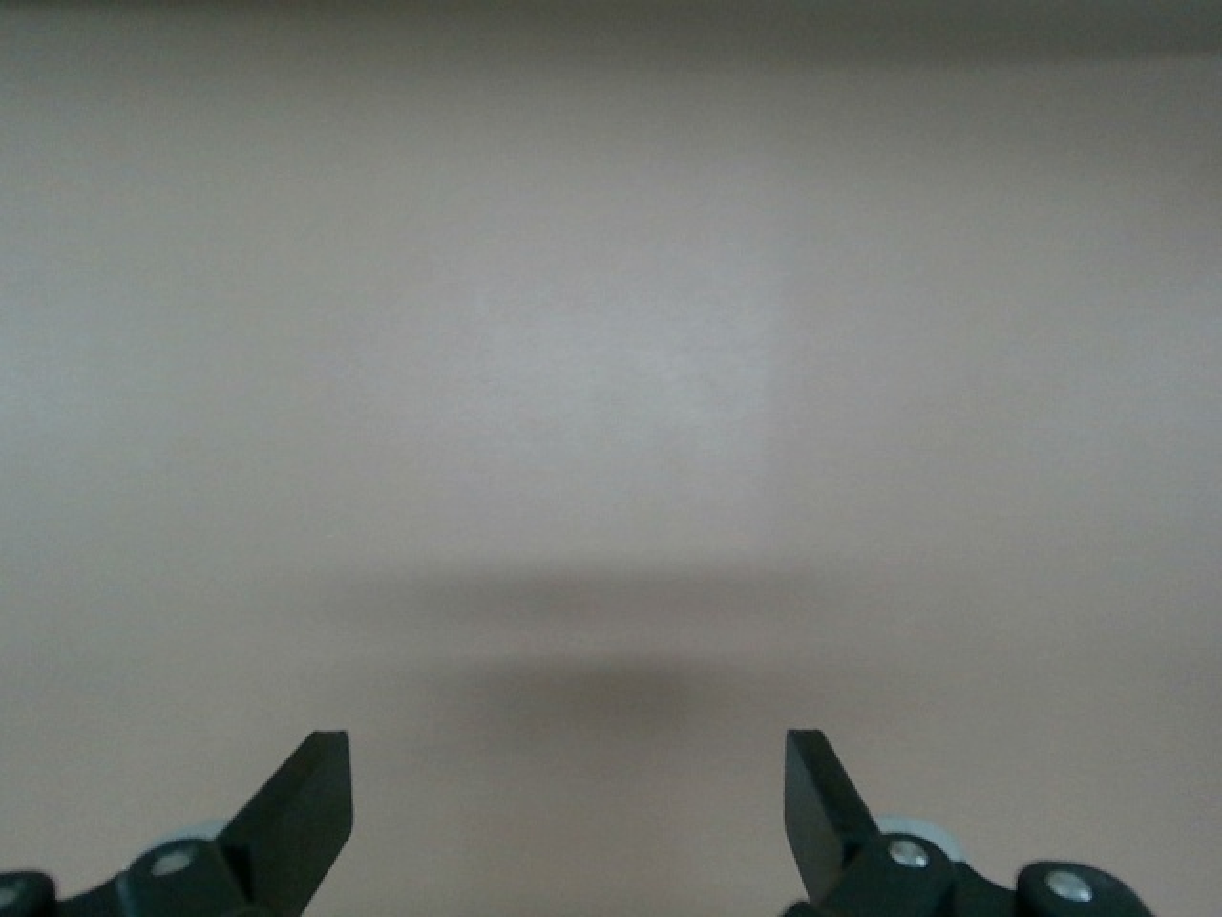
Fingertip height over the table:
29 centimetres.
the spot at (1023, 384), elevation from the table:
0 centimetres.
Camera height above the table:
45 centimetres.
